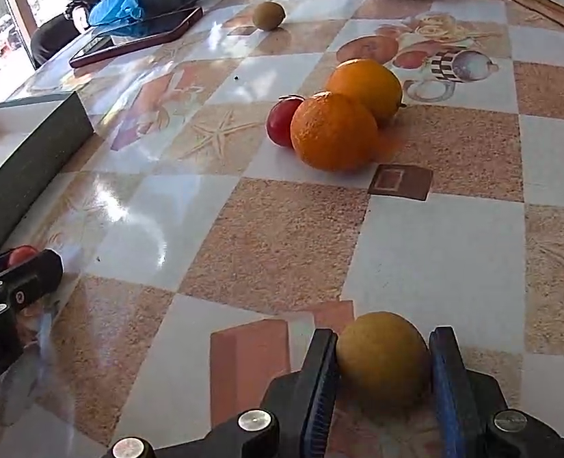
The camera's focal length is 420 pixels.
Query: Let me know the depth of the spot at (82, 287).
1) 8.8cm 2) 18.3cm 3) 38.2cm 4) 79.8cm
Result: 2) 18.3cm
Query: Let me know the depth of the spot at (88, 286).
1) 18.2cm 2) 26.6cm 3) 56.4cm 4) 38.7cm
Result: 1) 18.2cm
Query: Let me know the depth of the spot at (315, 18).
1) 21.5cm 2) 14.0cm 3) 33.1cm
Result: 3) 33.1cm
Query: Let me know the depth of the spot at (563, 215).
1) 7.5cm 2) 13.9cm
Result: 2) 13.9cm
Query: Let me know the depth of the spot at (215, 226).
1) 28.4cm 2) 18.4cm 3) 12.0cm
Result: 2) 18.4cm
Query: Let me know the depth of the spot at (387, 78).
1) 74.0cm 2) 37.3cm 3) 18.8cm
Result: 3) 18.8cm
